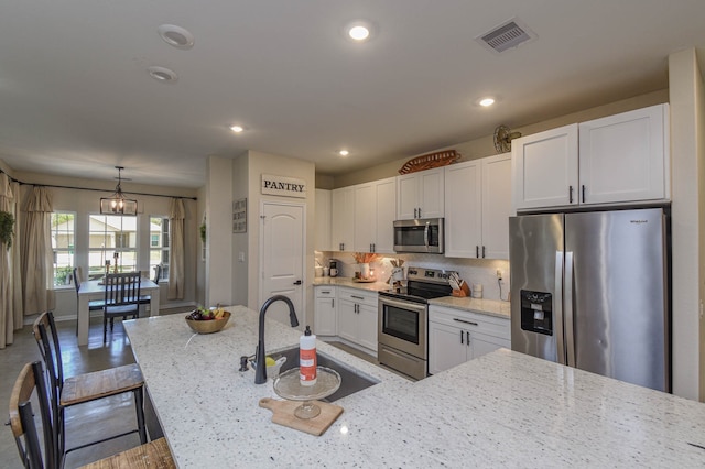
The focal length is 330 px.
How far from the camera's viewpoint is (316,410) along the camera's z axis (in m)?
1.15

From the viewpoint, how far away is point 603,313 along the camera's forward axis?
6.84ft

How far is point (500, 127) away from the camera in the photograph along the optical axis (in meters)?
3.13

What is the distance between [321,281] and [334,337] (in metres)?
0.82

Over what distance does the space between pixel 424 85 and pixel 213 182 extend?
3.15 meters

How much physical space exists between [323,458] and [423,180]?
10.9ft

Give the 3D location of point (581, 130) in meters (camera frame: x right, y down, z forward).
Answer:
(1.63, -0.74, 2.34)

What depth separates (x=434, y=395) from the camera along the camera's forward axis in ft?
4.20

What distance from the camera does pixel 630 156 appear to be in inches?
83.5

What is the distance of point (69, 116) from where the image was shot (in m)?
3.00

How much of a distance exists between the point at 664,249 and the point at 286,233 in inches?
144

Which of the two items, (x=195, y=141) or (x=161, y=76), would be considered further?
(x=195, y=141)

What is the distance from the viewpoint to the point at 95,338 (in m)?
4.83

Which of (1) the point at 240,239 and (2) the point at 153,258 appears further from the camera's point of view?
(2) the point at 153,258

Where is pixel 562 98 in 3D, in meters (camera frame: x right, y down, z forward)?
(1.66, -1.08, 2.59)

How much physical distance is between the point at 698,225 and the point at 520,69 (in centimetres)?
139

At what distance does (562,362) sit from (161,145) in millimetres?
4542

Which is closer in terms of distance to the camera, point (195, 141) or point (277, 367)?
point (277, 367)

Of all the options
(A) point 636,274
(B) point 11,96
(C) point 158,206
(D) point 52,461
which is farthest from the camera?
(C) point 158,206

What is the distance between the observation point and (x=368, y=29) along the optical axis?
1759 millimetres

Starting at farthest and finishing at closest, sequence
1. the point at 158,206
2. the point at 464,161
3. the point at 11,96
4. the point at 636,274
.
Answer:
the point at 158,206 → the point at 464,161 → the point at 11,96 → the point at 636,274

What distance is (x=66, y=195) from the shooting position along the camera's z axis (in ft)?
19.4

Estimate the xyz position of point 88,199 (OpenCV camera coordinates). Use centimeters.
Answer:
(-493, -65, 611)
